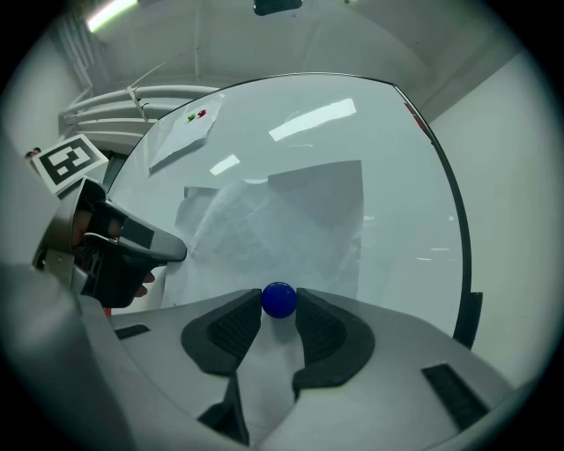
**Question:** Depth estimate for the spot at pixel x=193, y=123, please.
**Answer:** 28.2 cm

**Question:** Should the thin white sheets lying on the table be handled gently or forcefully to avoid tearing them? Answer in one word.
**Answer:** Gently

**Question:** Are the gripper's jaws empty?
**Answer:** No, they are holding something.

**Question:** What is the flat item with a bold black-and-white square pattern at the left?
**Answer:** A fiducial marker

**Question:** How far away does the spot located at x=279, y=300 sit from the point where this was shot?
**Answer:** 9.8 cm

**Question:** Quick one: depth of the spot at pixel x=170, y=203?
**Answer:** 18.3 cm

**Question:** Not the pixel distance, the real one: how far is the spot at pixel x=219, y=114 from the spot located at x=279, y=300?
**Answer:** 40.6 cm

